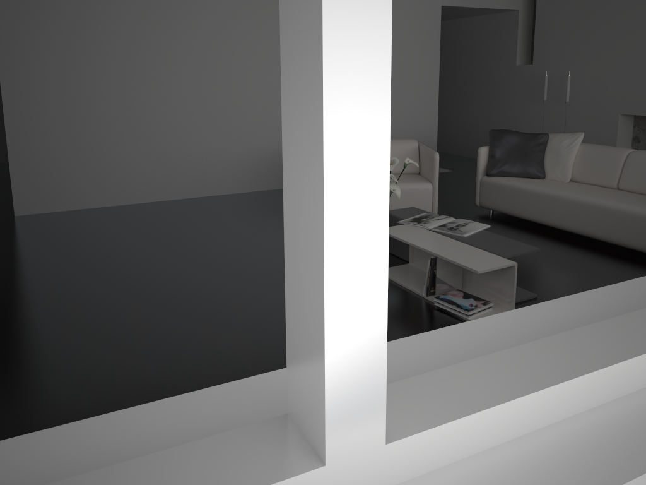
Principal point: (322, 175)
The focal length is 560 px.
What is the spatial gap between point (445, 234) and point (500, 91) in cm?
541

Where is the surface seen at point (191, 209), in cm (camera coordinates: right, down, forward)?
(-136, 35, 574)

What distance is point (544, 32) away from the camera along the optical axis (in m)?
7.65

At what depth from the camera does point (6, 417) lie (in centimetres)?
226

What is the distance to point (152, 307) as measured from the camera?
10.9ft

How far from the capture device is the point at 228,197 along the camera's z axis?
20.7ft

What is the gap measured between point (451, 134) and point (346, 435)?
30.5 ft

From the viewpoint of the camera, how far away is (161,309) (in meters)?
3.29

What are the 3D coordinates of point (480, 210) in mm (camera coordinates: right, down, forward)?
(1597, 353, 5635)

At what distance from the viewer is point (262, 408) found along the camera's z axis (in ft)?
2.74

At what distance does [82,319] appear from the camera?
3174 mm

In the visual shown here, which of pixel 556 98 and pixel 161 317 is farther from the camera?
pixel 556 98

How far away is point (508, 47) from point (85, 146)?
601cm

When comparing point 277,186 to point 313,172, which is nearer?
point 313,172

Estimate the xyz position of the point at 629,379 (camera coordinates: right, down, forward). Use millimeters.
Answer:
(477, 317, 863)

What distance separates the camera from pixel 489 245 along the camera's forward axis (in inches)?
135

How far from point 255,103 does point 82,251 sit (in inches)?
109

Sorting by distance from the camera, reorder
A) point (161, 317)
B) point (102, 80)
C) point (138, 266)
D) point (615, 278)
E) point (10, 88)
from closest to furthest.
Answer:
point (161, 317) → point (615, 278) → point (138, 266) → point (10, 88) → point (102, 80)

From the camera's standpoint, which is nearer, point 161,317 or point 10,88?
point 161,317

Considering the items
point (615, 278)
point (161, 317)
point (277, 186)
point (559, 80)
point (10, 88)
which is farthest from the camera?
point (559, 80)

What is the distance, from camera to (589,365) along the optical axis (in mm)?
837

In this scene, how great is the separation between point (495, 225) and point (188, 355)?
10.7ft

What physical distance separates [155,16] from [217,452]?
19.0 feet
